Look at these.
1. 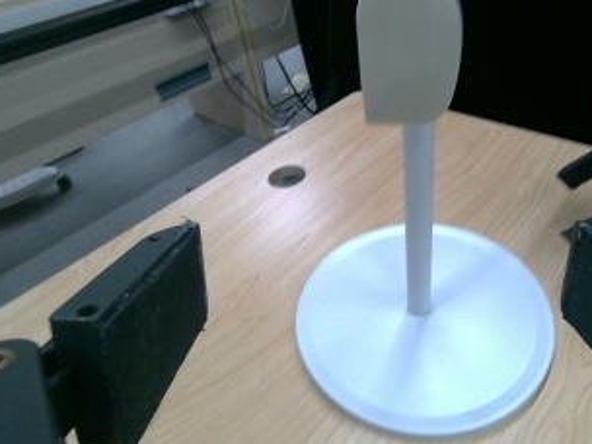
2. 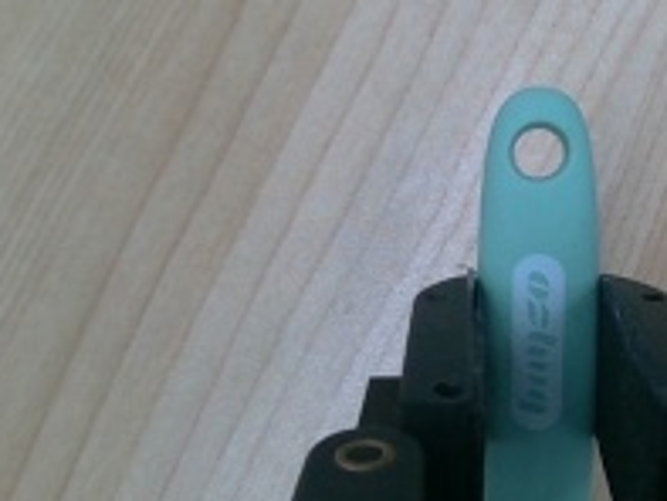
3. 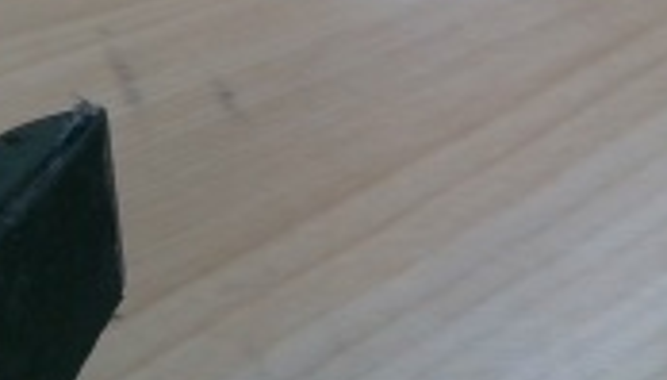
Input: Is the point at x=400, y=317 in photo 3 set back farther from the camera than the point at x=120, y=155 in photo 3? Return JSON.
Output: {"answer": false}
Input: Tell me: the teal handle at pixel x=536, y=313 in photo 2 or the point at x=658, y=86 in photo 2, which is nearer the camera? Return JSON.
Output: {"answer": "teal handle at pixel x=536, y=313 in photo 2"}
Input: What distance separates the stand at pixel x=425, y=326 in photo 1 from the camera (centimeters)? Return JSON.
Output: {"answer_cm": 33.2}
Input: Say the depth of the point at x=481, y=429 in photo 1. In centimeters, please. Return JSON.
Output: {"answer_cm": 26.9}
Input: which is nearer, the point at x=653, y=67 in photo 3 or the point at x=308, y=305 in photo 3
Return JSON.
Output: {"answer": "point at x=308, y=305 in photo 3"}
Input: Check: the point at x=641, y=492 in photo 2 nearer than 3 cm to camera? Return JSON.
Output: {"answer": false}
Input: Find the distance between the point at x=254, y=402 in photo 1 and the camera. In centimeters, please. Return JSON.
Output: {"answer_cm": 32.7}
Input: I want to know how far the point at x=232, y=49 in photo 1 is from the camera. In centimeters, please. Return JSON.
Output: {"answer_cm": 163.6}
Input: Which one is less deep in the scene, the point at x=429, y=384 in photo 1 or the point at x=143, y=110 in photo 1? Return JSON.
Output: {"answer": "point at x=429, y=384 in photo 1"}
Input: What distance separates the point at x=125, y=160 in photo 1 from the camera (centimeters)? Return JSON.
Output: {"answer_cm": 197.3}
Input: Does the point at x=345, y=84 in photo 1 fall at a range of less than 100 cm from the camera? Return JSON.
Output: {"answer": false}
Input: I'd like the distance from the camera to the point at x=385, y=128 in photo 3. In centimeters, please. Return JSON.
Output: {"answer_cm": 20.2}
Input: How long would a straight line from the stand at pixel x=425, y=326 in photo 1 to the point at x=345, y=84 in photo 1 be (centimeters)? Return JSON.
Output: {"answer_cm": 134.9}
